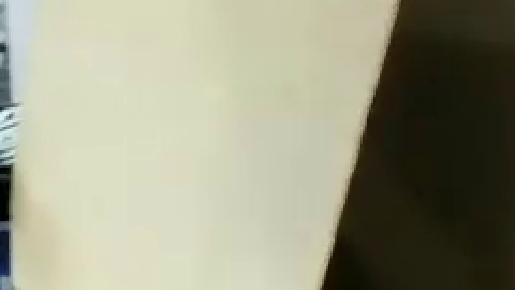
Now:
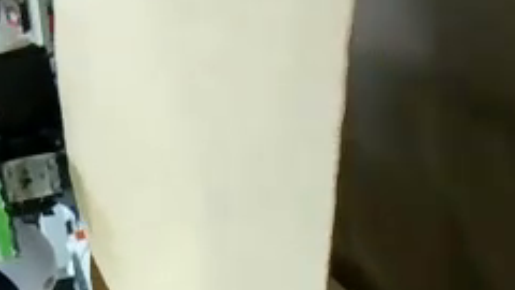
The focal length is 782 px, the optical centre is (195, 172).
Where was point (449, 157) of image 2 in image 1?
[358, 201]
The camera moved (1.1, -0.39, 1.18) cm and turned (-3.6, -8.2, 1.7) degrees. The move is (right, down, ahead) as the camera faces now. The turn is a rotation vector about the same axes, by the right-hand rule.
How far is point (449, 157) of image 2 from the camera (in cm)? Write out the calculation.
Same point in image 1: (358, 201)
Lens distortion: too large to triangulate
Depth: about 22.3 cm
